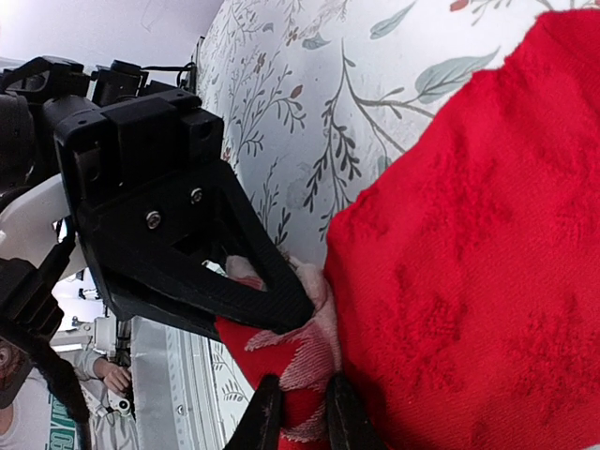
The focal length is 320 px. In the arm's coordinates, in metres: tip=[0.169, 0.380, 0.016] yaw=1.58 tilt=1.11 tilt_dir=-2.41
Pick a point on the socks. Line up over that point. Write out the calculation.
Socks: pixel (469, 235)
Spot straight below the gripper: (305, 386)
Offset right in the image ~ 0.055 m
Offset up in the image ~ 0.038 m
Image right, in the arm's axes = (cos(yaw), sin(yaw)) = (cos(1.58), sin(1.58)) = (-0.009, 1.000)
Image up, in the arm's axes = (-sin(yaw), cos(yaw)) = (-1.000, -0.009)
Move = offset right * image right + offset up * image up = 0.055 * (-0.009, 1.000) + 0.038 * (-1.000, -0.009) = (-0.038, 0.055) m
Goal = tip + move = (0.169, 0.380) + (-0.038, 0.055) = (0.131, 0.435) m
Length of the move = sqrt((-0.038)**2 + 0.055**2) = 0.067 m
Lined up already (within 0.02 m)? 0.067 >= 0.02, so no
